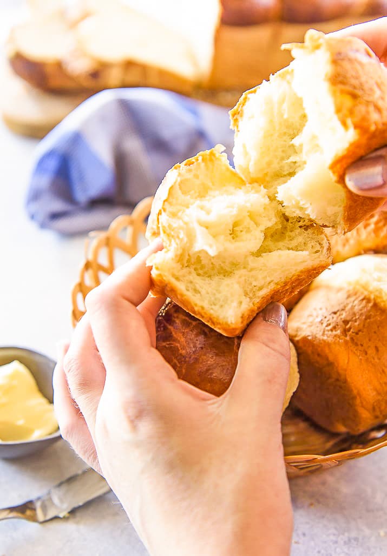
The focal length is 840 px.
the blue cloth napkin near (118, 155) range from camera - 63 centimetres.
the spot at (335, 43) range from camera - 33 centimetres.
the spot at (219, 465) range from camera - 32 centimetres.
